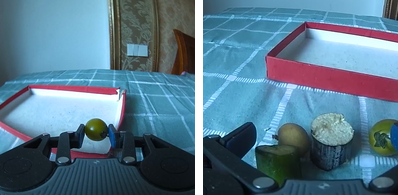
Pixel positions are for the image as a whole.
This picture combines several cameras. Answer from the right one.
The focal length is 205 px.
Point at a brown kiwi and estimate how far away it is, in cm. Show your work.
Location: (294, 138)
Endpoints: (278, 128), (309, 147)
Apparent size = √((309 − 278)² + (147 − 128)²) = 36 px
True size ≈ 2.9 cm
Distance from the camera = focal length × true size ÷ apparent size = 205 × 2.9 ÷ 36 = 16.5 cm
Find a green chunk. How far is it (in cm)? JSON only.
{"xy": [278, 161], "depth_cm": 11.8}
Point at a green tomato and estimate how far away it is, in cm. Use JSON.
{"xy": [380, 140], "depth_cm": 15.6}
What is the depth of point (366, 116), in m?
0.216
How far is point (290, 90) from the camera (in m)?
0.248
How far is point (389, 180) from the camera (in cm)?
6.1
